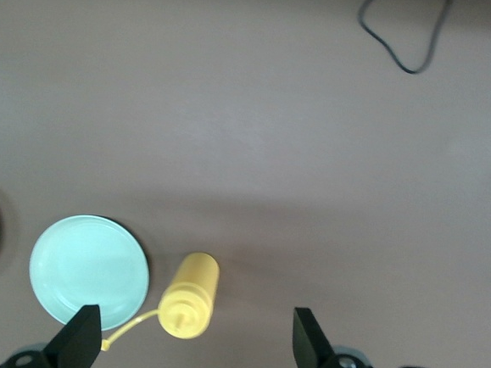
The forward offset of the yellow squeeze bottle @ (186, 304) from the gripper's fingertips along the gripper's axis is 20.9 cm.
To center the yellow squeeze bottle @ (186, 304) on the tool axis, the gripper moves 2.8 cm left and 9.1 cm down.
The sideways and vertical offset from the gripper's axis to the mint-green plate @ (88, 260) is 21.1 cm left and 9.4 cm down.
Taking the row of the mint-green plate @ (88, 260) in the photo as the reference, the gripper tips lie below it.
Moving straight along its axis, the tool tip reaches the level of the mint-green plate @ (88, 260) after 38.4 cm.
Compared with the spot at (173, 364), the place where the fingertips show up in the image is higher.
